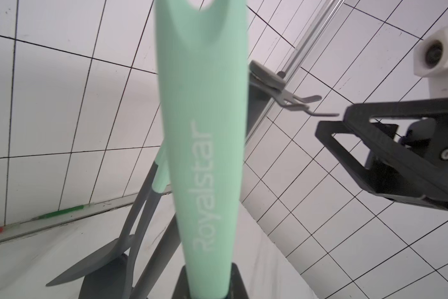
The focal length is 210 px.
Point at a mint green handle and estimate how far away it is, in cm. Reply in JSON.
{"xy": [202, 66], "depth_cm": 3.9}
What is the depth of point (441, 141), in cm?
14.7
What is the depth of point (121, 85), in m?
0.350
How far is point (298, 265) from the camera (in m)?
0.643
